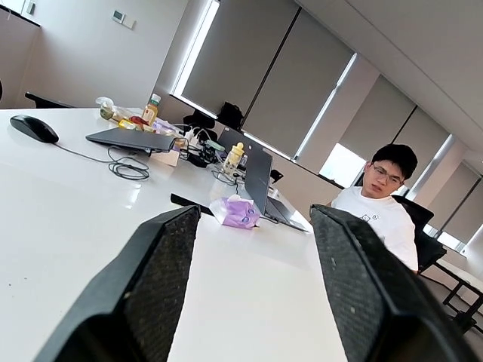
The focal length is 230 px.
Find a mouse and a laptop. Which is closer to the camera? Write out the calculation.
Mouse: pixel (29, 124), depth ≈ 51.4 cm
Laptop: pixel (259, 162), depth ≈ 97.6 cm
Compare the depths: 51.4 < 97.6
Closer: mouse
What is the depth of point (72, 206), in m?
0.382
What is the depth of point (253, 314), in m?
0.369
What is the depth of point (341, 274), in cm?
7.2
